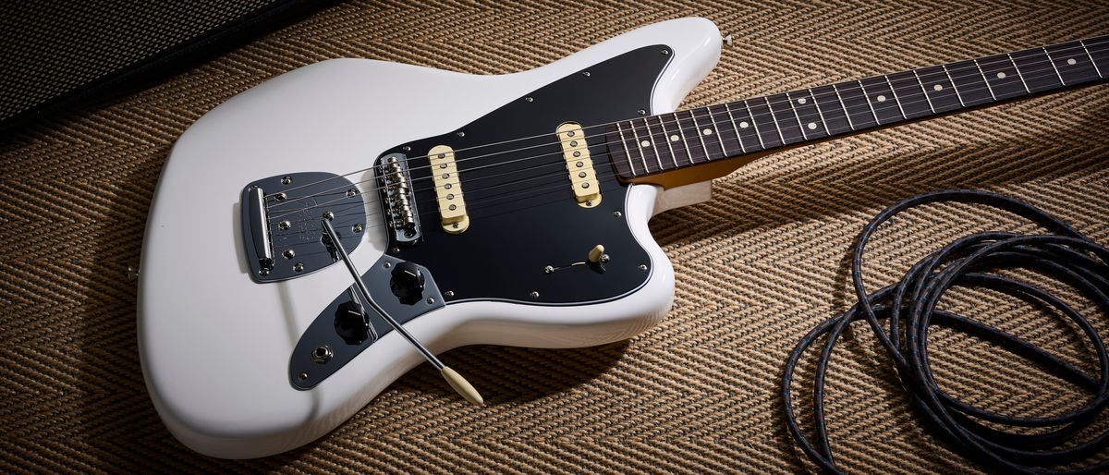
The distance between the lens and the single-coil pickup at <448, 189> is 28.4 inches.
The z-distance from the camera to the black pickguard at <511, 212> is 28.4 inches.
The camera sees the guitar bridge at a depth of 28.1 inches.
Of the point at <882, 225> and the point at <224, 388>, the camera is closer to the point at <224, 388>.
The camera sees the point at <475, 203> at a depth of 28.5 inches.
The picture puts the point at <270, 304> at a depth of 26.9 inches.
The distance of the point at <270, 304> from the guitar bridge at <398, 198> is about 4.6 inches.
